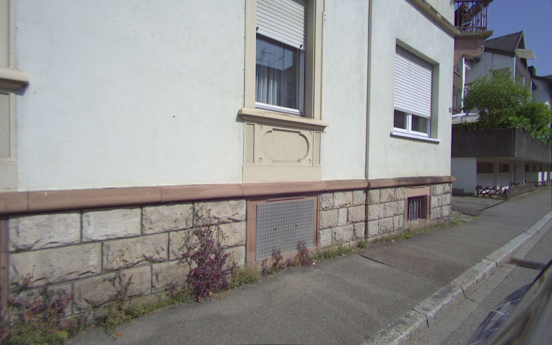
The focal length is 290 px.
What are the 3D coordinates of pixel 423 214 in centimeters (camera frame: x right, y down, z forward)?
(342, 97, 645)

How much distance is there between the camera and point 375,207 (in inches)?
194

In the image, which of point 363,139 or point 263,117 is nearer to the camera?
point 263,117

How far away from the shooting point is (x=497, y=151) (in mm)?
13508

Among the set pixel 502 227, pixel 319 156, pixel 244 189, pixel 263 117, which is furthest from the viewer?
pixel 502 227

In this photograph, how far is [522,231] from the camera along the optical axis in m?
6.76

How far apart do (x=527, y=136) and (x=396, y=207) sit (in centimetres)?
1405

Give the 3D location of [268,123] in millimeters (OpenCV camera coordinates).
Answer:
(-47, -547, 3573)

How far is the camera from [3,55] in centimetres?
203

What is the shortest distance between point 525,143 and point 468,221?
9.77 m

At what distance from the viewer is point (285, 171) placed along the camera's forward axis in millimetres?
3737

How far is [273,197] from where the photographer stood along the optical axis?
11.8 feet

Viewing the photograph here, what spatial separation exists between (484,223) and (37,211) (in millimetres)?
9271

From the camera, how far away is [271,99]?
4.33 m

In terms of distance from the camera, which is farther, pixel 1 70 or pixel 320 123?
pixel 320 123

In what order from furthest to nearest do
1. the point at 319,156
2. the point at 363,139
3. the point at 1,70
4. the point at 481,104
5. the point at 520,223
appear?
the point at 481,104 → the point at 520,223 → the point at 363,139 → the point at 319,156 → the point at 1,70

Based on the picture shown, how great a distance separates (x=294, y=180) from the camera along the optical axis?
3837mm

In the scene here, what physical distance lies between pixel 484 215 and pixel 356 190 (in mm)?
7525

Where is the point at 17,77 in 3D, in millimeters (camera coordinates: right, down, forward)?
(-1800, -620, 2013)

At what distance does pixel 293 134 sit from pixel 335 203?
1249 millimetres

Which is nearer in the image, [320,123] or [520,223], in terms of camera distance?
[320,123]

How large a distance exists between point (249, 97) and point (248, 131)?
0.87 meters

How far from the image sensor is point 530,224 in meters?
7.71
